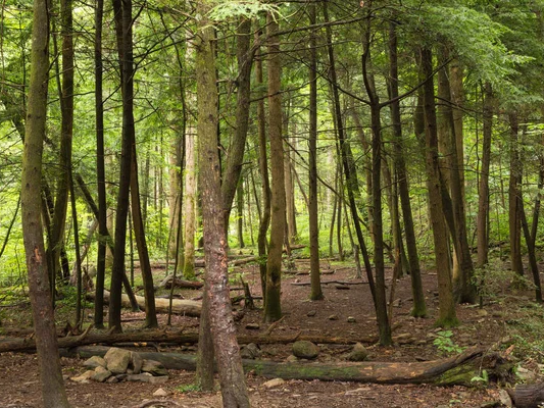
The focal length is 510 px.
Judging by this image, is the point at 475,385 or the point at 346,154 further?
the point at 346,154

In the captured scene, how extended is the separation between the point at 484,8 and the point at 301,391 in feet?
27.8

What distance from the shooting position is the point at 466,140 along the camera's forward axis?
22018mm

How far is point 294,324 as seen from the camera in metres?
11.8

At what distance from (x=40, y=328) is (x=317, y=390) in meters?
3.91

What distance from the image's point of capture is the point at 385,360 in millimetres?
8671

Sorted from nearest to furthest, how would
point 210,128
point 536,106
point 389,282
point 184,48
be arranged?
point 210,128 < point 184,48 < point 536,106 < point 389,282

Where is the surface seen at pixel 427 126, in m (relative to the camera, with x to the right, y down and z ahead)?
(3.26, -1.62, 10.66)

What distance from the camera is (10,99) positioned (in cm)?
915

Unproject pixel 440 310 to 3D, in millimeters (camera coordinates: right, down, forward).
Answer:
(3565, 2259, 10751)

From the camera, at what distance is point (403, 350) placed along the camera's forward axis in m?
9.28

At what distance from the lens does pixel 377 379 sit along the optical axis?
747 centimetres

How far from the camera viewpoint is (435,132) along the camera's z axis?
10594mm

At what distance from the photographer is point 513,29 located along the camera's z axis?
11688 mm

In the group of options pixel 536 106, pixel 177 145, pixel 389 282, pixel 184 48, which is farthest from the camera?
pixel 177 145

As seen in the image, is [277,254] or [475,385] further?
[277,254]

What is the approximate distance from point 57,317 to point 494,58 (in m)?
10.8

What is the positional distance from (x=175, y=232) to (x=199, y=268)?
2123 mm

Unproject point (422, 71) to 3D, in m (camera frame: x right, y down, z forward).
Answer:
(3.22, -2.84, 10.90)

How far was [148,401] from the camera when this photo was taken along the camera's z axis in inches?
248

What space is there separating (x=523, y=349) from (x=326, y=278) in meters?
10.8

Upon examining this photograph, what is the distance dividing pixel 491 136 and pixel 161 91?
862 centimetres
